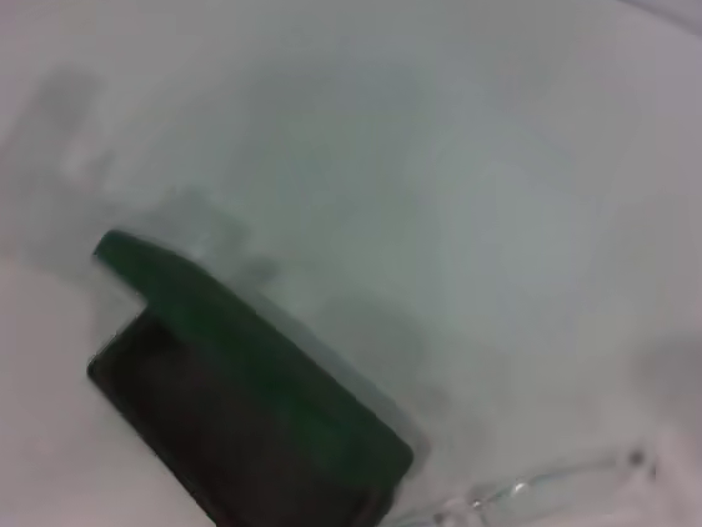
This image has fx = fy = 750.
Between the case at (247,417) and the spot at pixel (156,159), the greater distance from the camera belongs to the spot at pixel (156,159).
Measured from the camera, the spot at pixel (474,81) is 41.7 cm away.
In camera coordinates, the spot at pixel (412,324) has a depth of 35.8 cm.
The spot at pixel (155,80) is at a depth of 47.4 cm.
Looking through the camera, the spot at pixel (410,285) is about 36.8 cm away.
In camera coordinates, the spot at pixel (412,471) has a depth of 32.4 cm.
